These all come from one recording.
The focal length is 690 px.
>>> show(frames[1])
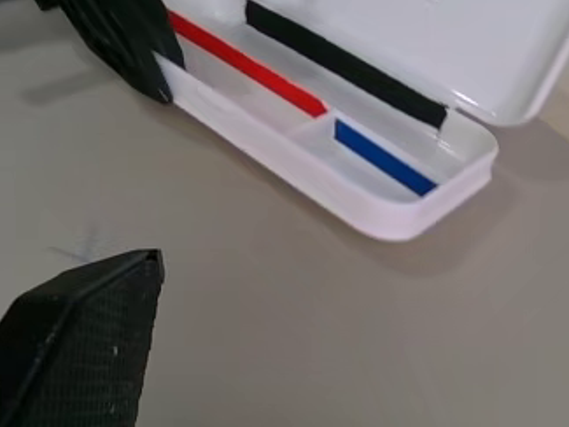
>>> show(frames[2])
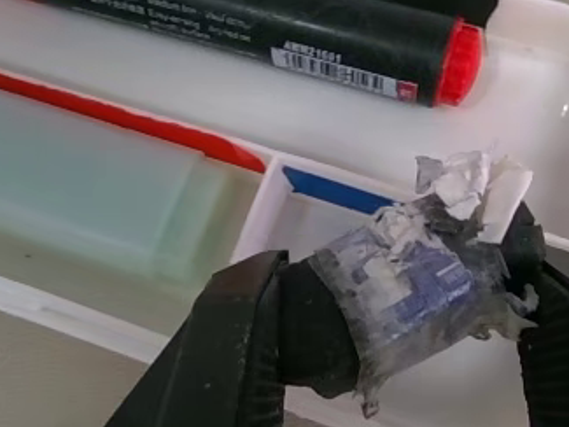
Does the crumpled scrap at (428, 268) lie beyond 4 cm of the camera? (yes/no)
Yes.
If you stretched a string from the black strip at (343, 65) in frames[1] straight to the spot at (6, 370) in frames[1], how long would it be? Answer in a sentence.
The distance of the black strip at (343, 65) in frames[1] from the spot at (6, 370) in frames[1] is about 31.5 cm.
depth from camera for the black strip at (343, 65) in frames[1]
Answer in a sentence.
The range from the camera to the black strip at (343, 65) in frames[1] is 36.4 cm.
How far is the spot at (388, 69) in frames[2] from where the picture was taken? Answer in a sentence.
By my estimate, the spot at (388, 69) in frames[2] is 13.1 cm from the camera.
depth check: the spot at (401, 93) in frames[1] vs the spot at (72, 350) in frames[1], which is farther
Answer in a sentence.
Seen from the camera, of the spot at (401, 93) in frames[1] and the spot at (72, 350) in frames[1] the further one is the spot at (401, 93) in frames[1].
